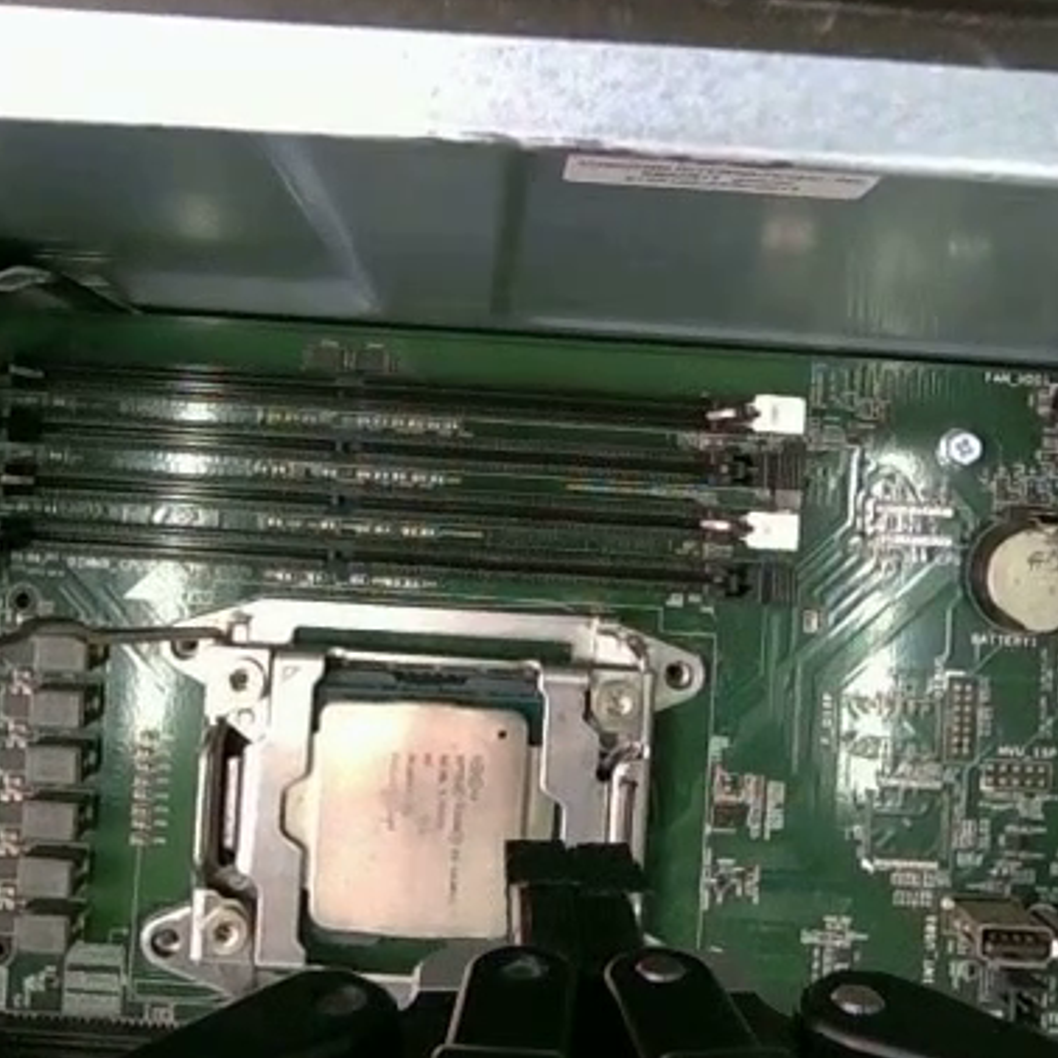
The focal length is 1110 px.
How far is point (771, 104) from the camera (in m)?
0.065
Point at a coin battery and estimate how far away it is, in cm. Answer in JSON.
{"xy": [1034, 563], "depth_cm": 20.6}
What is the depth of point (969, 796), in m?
0.210
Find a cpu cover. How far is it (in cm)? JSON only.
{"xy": [435, 653], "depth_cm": 20.8}
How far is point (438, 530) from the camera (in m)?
0.210
